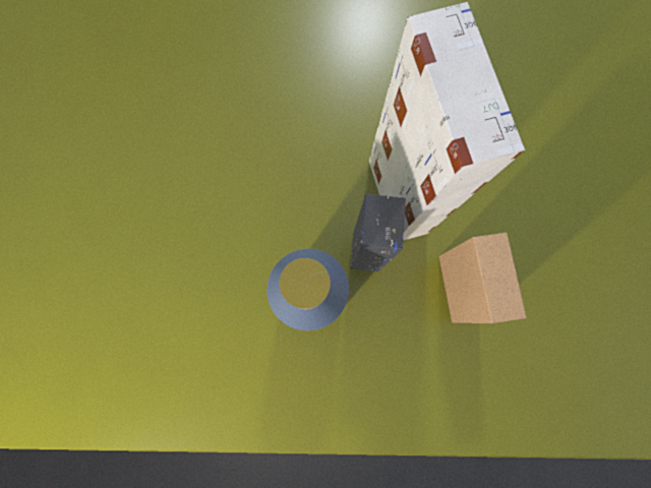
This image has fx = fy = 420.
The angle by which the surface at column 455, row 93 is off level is 0°.
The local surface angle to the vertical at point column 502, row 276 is 90°.
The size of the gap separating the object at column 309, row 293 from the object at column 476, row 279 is 10 cm.
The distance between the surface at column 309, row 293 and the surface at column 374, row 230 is 6 cm.
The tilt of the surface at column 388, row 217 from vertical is 90°.
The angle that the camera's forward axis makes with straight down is 10°.
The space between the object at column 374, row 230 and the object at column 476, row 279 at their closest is 6 cm.
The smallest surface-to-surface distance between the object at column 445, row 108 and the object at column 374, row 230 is 1 cm.
